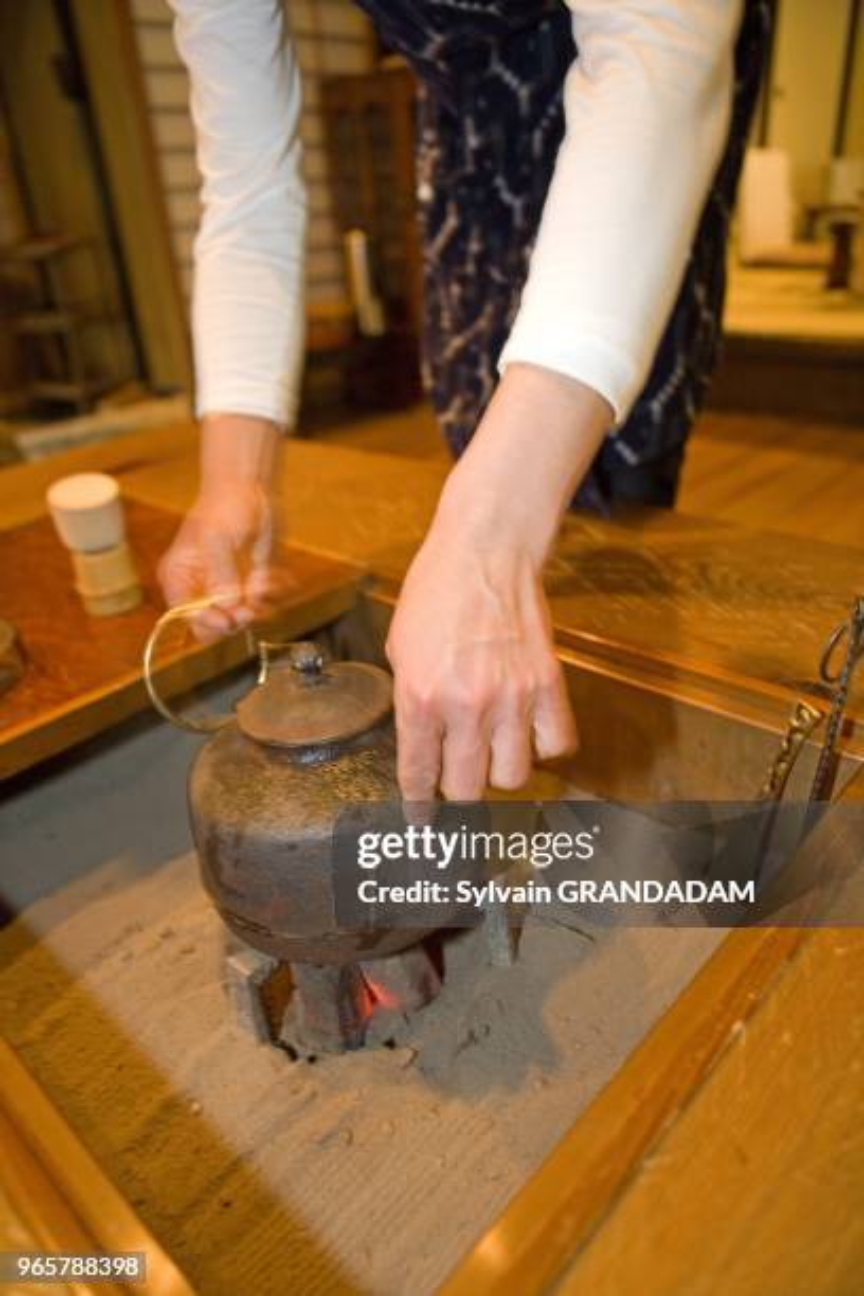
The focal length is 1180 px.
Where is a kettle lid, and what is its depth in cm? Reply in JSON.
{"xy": [312, 699], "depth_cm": 84.9}
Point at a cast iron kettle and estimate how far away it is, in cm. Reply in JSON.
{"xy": [289, 795], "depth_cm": 81.4}
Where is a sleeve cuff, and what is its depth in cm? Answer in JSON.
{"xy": [574, 358], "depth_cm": 70.6}
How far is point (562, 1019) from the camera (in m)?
0.952
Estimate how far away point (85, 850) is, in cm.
127.3
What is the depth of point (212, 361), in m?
1.103
